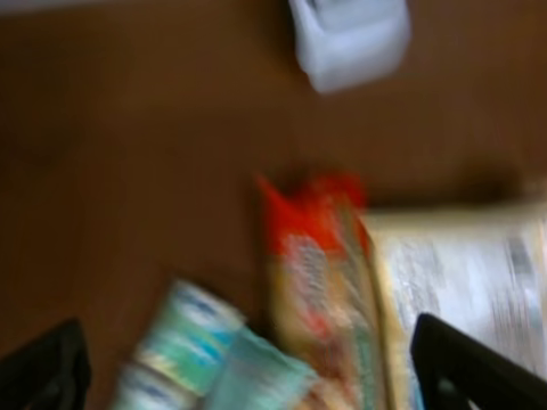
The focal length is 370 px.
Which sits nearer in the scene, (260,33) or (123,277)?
(123,277)

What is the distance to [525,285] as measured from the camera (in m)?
0.301

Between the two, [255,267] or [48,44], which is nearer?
[255,267]

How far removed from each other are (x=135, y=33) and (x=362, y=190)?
27.7 cm

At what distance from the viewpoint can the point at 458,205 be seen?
0.347m

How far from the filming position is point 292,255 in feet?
0.964

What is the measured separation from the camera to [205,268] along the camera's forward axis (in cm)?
33.1

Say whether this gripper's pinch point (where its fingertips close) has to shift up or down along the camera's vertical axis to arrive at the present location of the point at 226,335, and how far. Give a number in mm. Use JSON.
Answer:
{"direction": "down", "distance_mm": 69}

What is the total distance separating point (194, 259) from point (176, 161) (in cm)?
9.4

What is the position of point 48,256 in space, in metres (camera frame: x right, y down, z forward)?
(-0.208, 0.048, 0.328)

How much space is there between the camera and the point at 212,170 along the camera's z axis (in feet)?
1.137

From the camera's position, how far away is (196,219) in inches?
13.31

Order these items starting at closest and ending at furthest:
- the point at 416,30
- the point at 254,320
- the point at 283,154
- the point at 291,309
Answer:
the point at 291,309 → the point at 254,320 → the point at 283,154 → the point at 416,30

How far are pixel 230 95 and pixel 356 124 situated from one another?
0.124 metres

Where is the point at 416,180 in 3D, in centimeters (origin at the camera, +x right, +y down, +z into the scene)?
(13.2, -2.3, 35.1)

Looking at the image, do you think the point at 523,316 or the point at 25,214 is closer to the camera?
the point at 523,316

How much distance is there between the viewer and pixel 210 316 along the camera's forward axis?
28.8 cm

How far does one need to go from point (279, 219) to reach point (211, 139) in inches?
4.34

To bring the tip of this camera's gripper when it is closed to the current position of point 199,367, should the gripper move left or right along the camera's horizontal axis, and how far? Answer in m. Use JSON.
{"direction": "left", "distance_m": 0.051}

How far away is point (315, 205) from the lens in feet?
0.993

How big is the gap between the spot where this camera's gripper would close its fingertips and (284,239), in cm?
20.3

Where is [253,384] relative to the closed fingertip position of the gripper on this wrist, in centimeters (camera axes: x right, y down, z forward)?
(-0.9, 10.0, 18.0)

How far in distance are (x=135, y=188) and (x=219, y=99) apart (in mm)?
118

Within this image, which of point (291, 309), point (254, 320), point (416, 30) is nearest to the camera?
point (291, 309)

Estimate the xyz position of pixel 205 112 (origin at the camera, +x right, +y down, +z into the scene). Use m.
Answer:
(-0.066, -0.090, 0.356)

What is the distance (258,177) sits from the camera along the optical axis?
0.347 m

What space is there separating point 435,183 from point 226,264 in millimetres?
207
